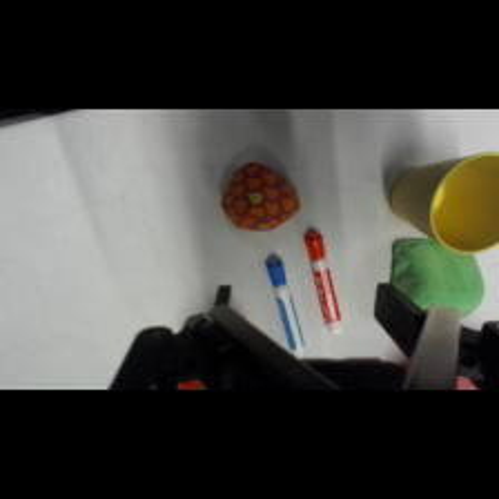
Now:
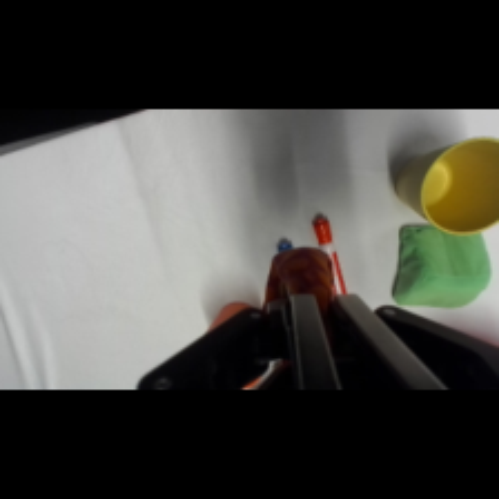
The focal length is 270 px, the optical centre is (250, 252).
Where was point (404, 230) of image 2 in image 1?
[397, 245]
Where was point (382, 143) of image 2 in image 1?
[376, 152]
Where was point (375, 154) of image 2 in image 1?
[369, 164]
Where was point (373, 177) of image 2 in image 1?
[366, 188]
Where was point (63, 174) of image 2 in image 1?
out of view
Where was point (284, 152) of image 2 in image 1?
[271, 158]
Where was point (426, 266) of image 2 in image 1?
[423, 283]
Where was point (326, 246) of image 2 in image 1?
[319, 262]
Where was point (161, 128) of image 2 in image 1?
[125, 124]
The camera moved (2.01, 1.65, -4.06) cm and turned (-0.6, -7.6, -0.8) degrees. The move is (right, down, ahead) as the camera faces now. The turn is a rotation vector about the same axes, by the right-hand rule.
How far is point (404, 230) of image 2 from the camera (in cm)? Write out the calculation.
Same point in image 1: (397, 245)
Lens distortion: small
Corrected for the turn = (397, 245) rotated by (0.6, 7.6, 0.8) degrees = (448, 244)
Disparity in x = 448 - 404 = 44 px
Pixels from centre = 448 - 250 = 198 px
Depth = (focal length * move right - pixels from centre * move ahead) / disparity = (270 * 2.01 - 198 * (-4.06)) / 44 = (542.7 - (-803.88)) / 44 = 1346.58 / 44 = 30.6 cm
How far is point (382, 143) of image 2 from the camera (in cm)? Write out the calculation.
Same point in image 1: (376, 152)
Lens distortion: small
Corrected for the turn = (376, 152) rotated by (0.6, 7.6, 0.8) degrees = (425, 143)
Disparity in x = 425 - 382 = 43 px
Pixels from centre = 425 - 250 = 175 px
Depth = (focal length * move right - pixels from centre * move ahead) / disparity = (270 * 2.01 - 175 * (-4.06)) / 43 = (542.7 - (-710.5)) / 43 = 1253.2 / 43 = 29.1 cm
